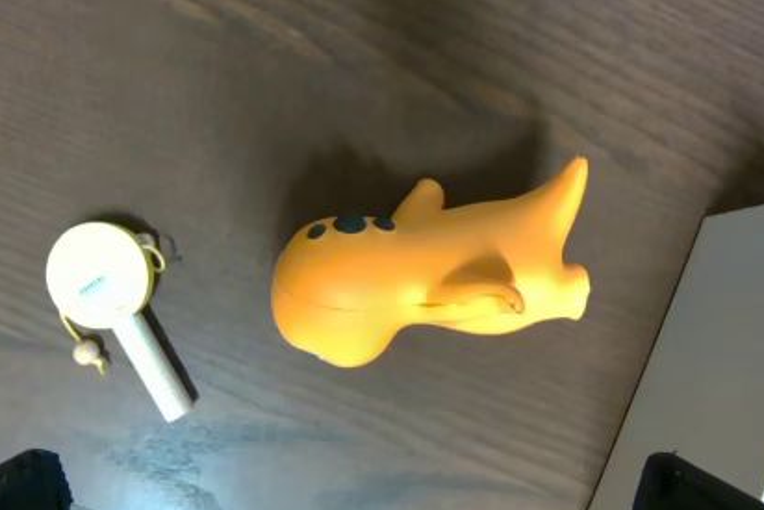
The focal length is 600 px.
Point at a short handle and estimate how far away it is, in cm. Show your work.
Location: (134, 332)
Edges: (126, 320), (181, 415)
Apparent size = √((181 − 126)² + (415 − 320)²) = 110 px
Actual size ≈ 5.2 cm
Distance from the camera = focal length × actual size / apparent size = 600 × 5.2 / 110 = 28.4 cm
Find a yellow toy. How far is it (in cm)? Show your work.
Location: (458, 269)
Edges: (273, 297), (567, 234)
Apparent size = √((567 − 273)² + (297 − 234)²) = 301 px
Actual size ≈ 13.0 cm
Distance from the camera = focal length × actual size / apparent size = 600 × 13.0 / 301 = 25.9 cm
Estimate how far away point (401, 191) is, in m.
0.314
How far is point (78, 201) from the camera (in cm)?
29.7
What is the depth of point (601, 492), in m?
0.316
